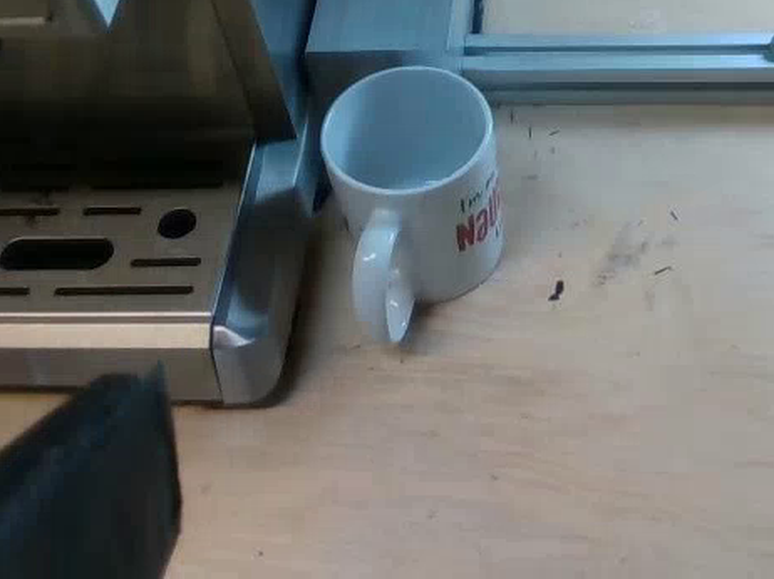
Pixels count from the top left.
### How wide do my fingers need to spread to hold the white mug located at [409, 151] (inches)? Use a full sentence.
The physical width of the white mug located at [409, 151] comes out to 2.9 inches.

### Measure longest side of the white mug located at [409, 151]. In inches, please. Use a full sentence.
In real life, the white mug located at [409, 151] is about 4.7 inches long.

